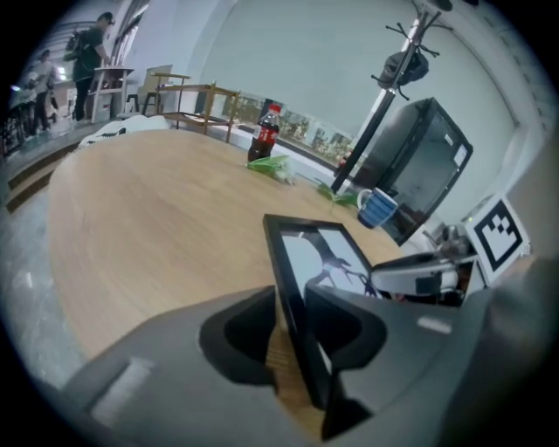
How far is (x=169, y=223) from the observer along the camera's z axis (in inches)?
4.43

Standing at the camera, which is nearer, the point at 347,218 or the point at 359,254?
the point at 359,254

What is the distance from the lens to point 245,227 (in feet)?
0.501

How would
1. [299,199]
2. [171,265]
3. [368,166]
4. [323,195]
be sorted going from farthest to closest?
[368,166], [323,195], [299,199], [171,265]

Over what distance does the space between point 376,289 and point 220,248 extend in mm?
196

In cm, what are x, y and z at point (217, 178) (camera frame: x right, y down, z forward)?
(-11.7, -7.0, 20.9)

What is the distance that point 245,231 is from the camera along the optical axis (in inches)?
5.80

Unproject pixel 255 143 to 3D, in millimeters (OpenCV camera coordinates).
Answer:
(-70, -184, 291)

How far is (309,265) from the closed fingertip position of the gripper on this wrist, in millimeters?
34

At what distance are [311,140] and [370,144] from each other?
51.3 cm

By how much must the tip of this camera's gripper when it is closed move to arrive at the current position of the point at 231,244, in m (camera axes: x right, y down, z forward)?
(-0.061, -0.028, 0.018)

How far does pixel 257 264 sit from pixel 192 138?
0.455 m

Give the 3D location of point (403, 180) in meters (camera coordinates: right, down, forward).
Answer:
(0.536, -0.173, 0.455)

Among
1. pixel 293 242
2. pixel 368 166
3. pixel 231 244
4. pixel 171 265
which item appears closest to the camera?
pixel 171 265

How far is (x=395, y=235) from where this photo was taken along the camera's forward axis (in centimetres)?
60.6

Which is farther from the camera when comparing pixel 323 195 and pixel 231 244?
pixel 323 195

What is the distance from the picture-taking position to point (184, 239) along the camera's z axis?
0.355 feet

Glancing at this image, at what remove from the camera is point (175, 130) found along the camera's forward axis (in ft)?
1.158

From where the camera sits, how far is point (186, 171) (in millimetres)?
190

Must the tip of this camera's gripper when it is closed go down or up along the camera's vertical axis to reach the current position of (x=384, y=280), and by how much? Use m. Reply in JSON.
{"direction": "down", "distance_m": 0.020}

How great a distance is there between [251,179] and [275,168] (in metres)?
0.071

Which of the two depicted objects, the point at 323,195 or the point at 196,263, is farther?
the point at 323,195

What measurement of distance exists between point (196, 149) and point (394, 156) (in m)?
0.745

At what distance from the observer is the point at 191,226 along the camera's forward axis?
0.122 meters

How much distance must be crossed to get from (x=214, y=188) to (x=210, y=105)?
0.703m

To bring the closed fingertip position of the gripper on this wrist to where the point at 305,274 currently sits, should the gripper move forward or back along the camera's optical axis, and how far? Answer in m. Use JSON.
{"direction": "forward", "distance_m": 0.025}

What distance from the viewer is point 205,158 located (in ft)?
0.828
